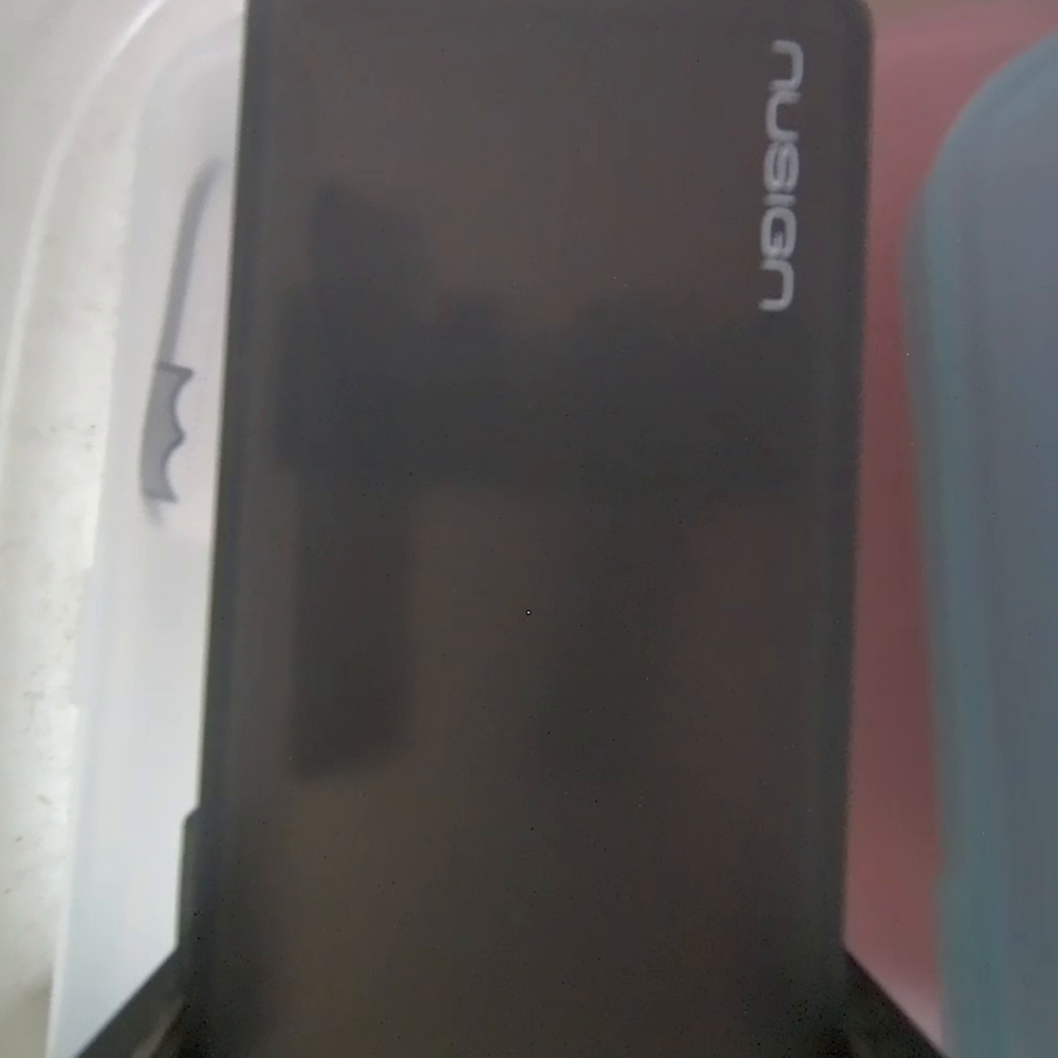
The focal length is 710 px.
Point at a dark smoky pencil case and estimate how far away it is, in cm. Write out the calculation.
Position in the image: (527, 466)
Edges: (216, 563), (852, 579)
Size in pixels = sqrt((852 - 216)^2 + (579 - 563)^2) = 636 px
Real size ≈ 6.5 cm
Distance from the camera = focal length * real size / size in pixels = 710 * 6.5 / 636 = 7.3 cm
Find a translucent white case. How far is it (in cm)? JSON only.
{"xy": [132, 466], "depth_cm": 15.0}
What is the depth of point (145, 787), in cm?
15.1
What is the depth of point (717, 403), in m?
0.073
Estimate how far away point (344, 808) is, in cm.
7.3
